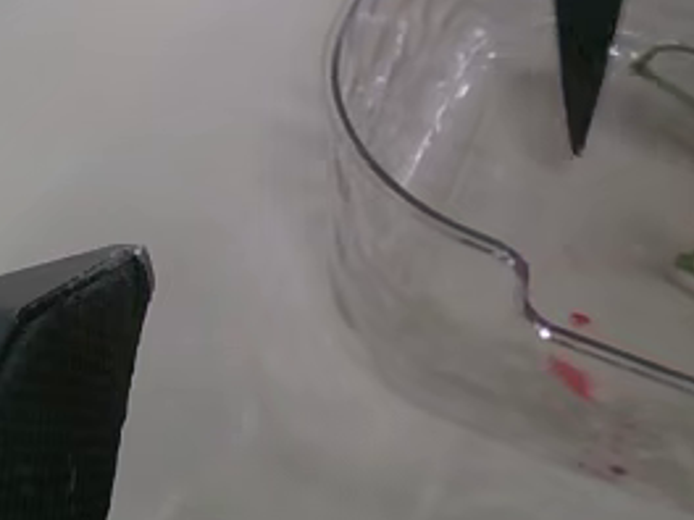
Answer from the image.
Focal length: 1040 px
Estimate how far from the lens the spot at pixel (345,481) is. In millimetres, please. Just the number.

215

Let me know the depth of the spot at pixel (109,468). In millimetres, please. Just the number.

89

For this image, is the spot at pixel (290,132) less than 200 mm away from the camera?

no

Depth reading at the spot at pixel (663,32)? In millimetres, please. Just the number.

297

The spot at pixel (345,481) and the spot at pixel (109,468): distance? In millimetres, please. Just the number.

131

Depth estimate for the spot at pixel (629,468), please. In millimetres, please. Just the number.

218

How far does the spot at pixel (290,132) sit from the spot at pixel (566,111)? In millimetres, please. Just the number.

71

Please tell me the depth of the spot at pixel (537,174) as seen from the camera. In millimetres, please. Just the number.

263

